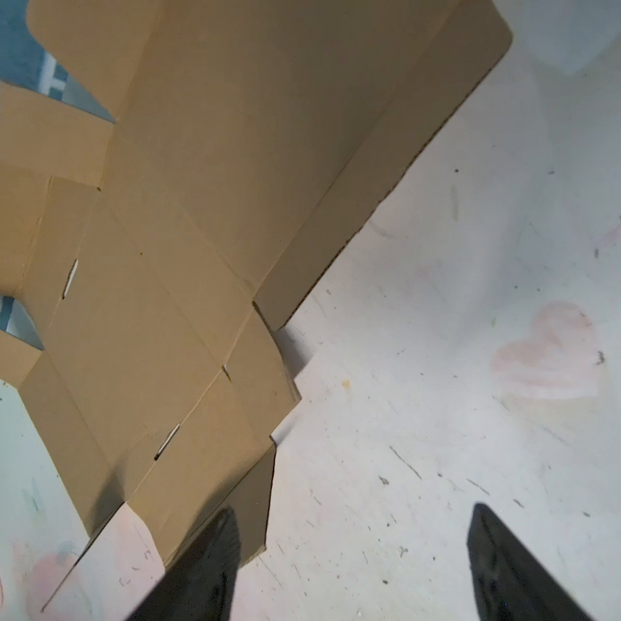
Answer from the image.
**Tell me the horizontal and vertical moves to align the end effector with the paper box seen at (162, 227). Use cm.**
I'd say 11.5 cm to the left and 4.0 cm up.

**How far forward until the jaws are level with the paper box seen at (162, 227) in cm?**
Close to 16.2 cm.

